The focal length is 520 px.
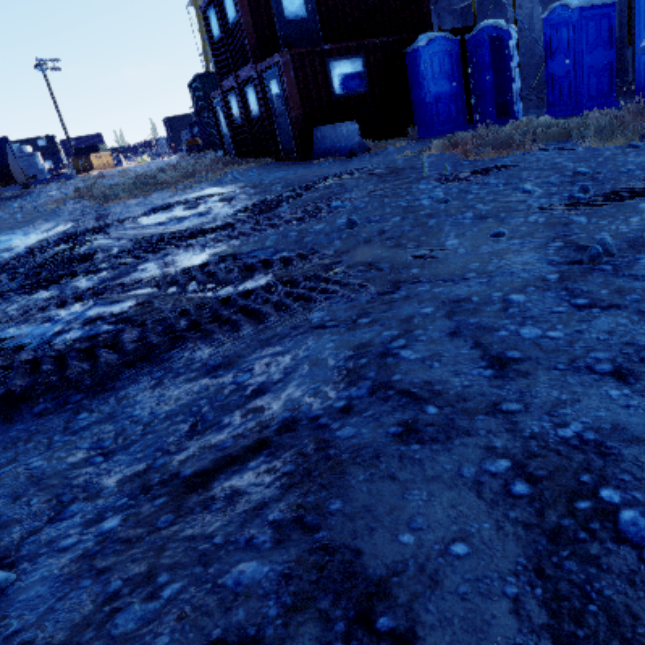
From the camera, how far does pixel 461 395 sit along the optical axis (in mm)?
1675

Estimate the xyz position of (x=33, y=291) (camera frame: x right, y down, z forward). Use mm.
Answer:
(-2691, -297, 5167)

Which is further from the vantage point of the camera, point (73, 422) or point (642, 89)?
point (642, 89)

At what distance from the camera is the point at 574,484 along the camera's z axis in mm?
1200

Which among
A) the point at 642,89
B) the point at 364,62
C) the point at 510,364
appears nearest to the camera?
the point at 510,364

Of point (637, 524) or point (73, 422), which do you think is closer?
point (637, 524)

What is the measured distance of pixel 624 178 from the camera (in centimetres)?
437

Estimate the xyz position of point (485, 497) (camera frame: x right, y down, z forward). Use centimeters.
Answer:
(40, 42, 124)

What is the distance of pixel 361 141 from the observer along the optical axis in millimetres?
11612

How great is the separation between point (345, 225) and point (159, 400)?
3017 mm

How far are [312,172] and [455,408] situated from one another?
910 centimetres

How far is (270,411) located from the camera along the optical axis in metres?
2.04

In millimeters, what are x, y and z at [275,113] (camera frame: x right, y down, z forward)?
(-1240, -5790, 14393)

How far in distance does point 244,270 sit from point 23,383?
5.79ft

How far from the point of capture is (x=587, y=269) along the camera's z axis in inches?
96.1

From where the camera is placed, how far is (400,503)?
50.7 inches

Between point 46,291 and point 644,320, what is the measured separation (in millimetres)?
4878

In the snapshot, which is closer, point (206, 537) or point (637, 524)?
point (637, 524)

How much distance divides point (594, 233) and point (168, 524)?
107 inches

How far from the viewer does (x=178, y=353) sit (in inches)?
115

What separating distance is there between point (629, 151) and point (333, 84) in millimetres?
9341

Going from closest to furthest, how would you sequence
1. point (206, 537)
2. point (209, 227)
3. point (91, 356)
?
point (206, 537)
point (91, 356)
point (209, 227)

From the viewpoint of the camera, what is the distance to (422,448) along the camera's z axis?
1468mm
